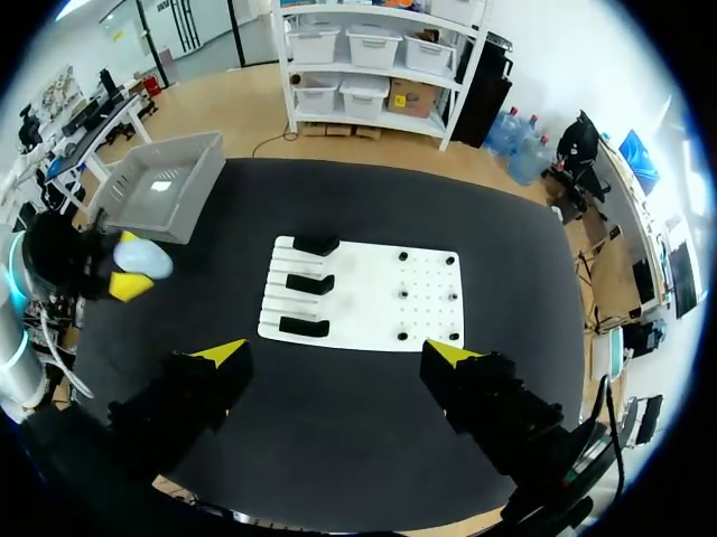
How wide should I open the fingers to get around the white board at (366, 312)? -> 6.1 inches
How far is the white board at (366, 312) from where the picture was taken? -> 12.7 inches
